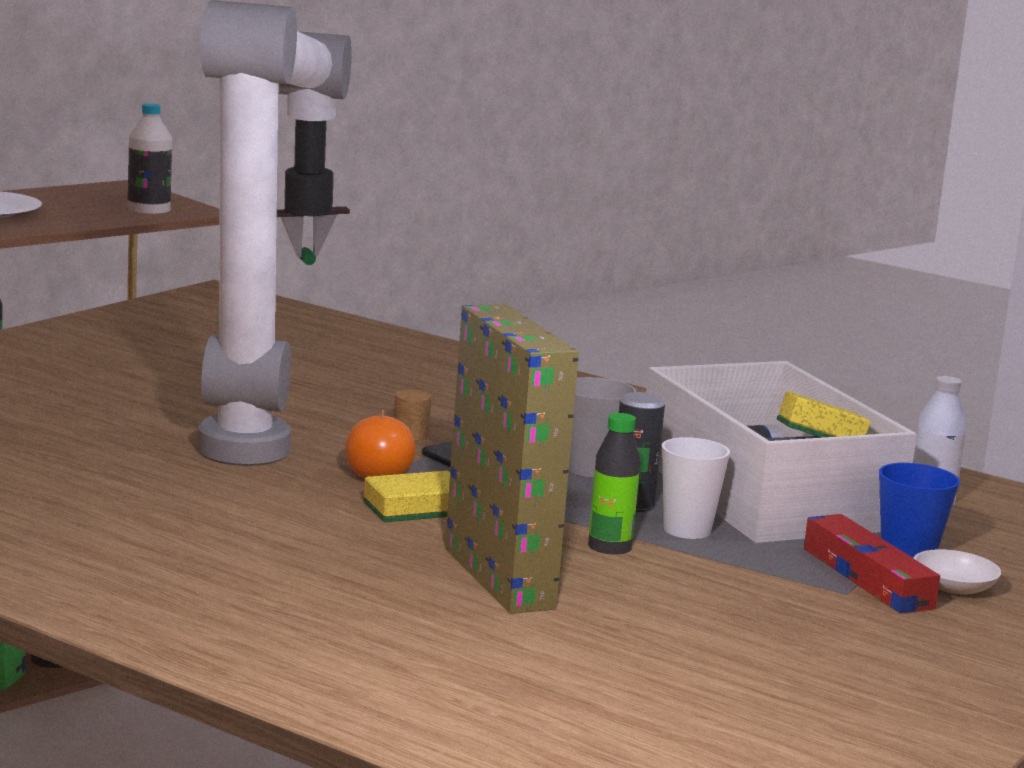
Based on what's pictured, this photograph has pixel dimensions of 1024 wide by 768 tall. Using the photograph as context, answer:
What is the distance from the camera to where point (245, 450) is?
2385 millimetres

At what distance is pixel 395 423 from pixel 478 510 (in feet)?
0.978

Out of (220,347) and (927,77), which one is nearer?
(220,347)

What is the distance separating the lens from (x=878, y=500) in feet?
7.616

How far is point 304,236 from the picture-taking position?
533.4 centimetres

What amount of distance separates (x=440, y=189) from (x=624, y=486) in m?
3.521

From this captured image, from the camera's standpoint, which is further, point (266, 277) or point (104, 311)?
point (104, 311)

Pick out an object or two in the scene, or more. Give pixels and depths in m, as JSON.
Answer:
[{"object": "cup", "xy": [915, 505], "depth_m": 2.230}]

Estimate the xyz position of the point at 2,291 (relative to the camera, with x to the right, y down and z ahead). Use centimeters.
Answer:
(-121.7, -22.1, 475.0)

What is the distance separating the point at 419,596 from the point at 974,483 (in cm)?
84.5

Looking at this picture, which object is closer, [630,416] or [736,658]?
[736,658]

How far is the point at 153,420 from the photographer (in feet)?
8.311

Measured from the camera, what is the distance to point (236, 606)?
199.2 centimetres

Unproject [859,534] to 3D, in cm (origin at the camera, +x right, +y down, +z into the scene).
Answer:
(38.6, 16.7, 220.8)

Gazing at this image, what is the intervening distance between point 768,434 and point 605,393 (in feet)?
0.698

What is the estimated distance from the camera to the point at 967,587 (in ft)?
7.022

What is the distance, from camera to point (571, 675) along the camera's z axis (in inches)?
74.59

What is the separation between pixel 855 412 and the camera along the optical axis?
2419 millimetres
